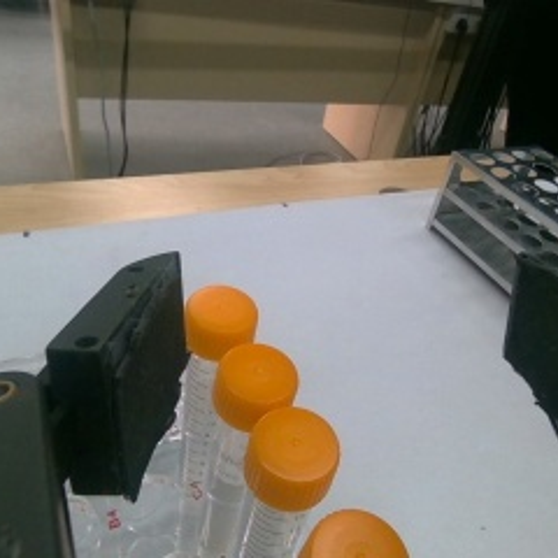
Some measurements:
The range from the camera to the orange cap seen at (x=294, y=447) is 11.1 cm.
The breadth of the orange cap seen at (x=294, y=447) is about 1.9 cm.
